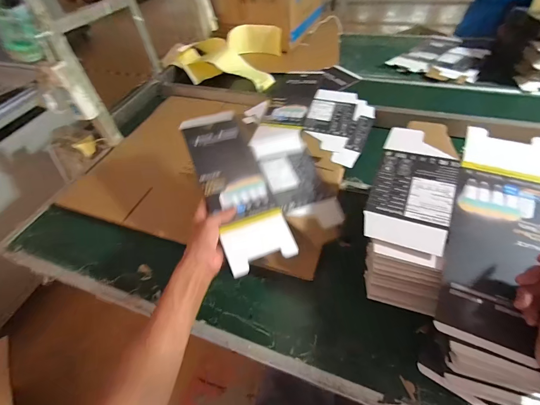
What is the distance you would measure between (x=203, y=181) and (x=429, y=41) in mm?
1096

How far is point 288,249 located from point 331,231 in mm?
91

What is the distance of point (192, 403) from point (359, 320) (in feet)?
2.83

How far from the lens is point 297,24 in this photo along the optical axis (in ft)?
3.50

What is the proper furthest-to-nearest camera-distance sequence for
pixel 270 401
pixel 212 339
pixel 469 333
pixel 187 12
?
pixel 187 12, pixel 270 401, pixel 212 339, pixel 469 333

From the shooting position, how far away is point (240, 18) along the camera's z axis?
106.9 centimetres

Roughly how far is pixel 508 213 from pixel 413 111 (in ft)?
1.37

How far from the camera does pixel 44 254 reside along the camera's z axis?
0.59 meters

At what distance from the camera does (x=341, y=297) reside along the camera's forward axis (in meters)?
0.47

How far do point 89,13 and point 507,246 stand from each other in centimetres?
98.9

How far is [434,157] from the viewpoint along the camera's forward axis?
451mm

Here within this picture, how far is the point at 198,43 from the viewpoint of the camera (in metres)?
1.06

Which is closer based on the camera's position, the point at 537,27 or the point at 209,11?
the point at 537,27

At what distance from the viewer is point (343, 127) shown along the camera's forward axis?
0.70 meters

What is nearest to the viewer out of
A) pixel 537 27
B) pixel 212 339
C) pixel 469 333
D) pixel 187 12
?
pixel 469 333

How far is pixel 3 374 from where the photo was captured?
0.80 metres

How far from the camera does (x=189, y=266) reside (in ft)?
1.37

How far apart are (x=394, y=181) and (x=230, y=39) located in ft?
2.80

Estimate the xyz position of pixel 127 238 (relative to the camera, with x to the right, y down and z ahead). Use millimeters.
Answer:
(-305, 78, 593)

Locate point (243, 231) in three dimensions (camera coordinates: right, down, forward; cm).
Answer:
(-4.5, 5.0, 47.5)

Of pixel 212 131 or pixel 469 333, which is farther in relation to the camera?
pixel 212 131

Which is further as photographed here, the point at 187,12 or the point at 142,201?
the point at 187,12

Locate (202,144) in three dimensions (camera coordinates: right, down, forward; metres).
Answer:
(-0.135, -0.116, 0.551)
